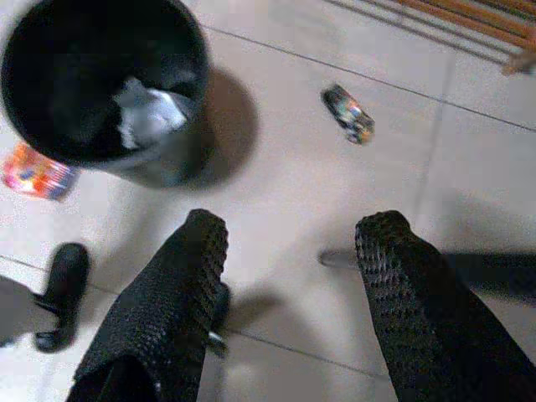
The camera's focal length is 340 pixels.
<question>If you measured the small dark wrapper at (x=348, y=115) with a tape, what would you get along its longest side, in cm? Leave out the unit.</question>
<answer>12.9</answer>
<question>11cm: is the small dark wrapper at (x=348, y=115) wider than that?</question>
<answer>no</answer>
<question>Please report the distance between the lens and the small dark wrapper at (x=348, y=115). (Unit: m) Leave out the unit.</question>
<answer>0.651</answer>
